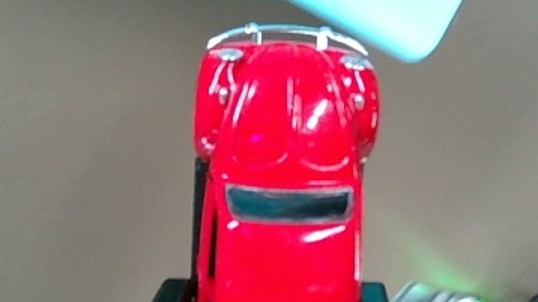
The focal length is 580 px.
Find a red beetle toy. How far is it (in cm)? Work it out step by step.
Position in the image: (286, 110)
Endpoints: (196, 224), (359, 234)
Span in the image = sqrt((359 - 196)**2 + (234 - 224)**2) = 163 px
Actual span ~ 3.8 cm
Depth = focal length * actual span / span in the image = 580 * 3.8 / 163 = 13.5 cm
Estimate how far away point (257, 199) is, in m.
0.129
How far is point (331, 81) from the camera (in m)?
0.138
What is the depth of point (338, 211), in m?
0.132
